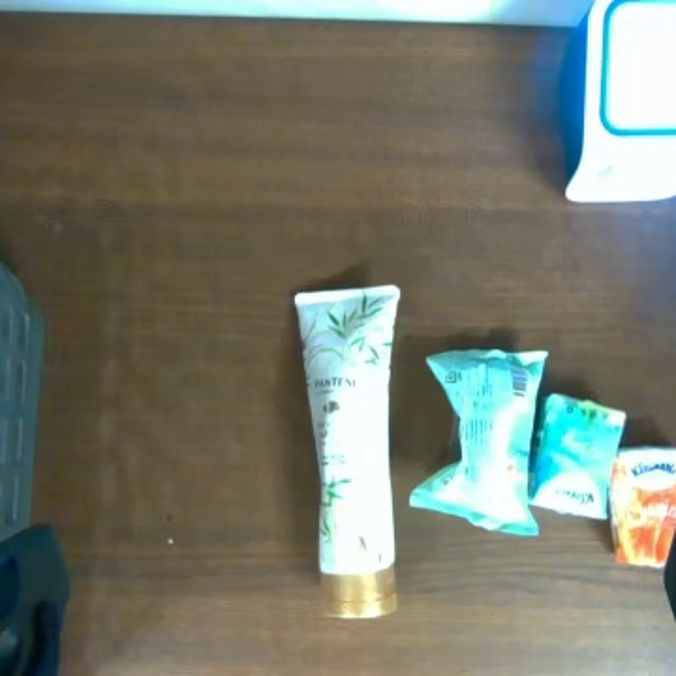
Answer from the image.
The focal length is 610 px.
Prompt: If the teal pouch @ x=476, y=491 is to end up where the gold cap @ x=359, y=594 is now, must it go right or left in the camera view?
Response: left

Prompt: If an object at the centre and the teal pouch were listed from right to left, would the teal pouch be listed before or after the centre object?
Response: before

